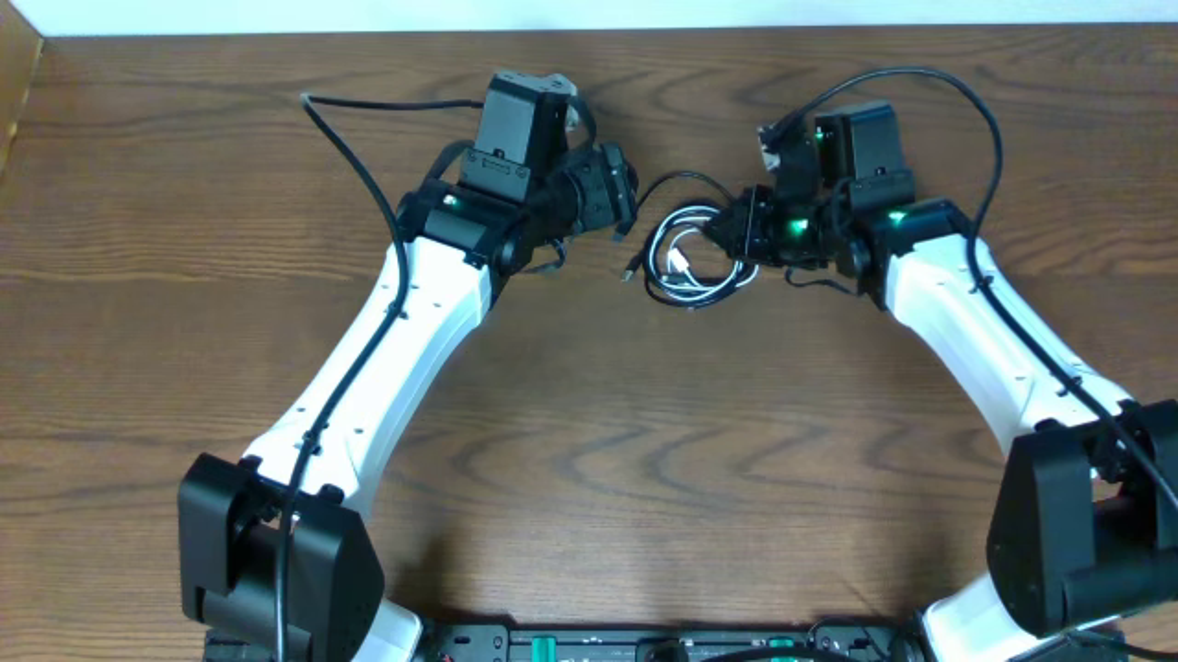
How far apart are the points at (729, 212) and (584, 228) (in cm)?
17.4
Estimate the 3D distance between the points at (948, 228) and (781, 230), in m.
0.168
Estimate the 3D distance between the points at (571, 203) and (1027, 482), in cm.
38.2
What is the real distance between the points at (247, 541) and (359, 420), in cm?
9.8
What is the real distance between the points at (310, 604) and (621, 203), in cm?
40.7
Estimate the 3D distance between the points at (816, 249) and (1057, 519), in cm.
32.8
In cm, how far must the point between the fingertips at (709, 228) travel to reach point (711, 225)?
1.1
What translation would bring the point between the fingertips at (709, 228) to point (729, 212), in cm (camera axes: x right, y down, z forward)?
1.4, -1.1, -3.6
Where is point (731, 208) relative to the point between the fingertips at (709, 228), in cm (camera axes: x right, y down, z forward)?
1.5, -1.5, -3.9
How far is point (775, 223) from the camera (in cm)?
73.9
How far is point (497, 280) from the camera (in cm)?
56.0
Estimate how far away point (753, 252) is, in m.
0.738
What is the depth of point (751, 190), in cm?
73.5
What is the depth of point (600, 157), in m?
0.680
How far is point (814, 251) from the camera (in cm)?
71.6
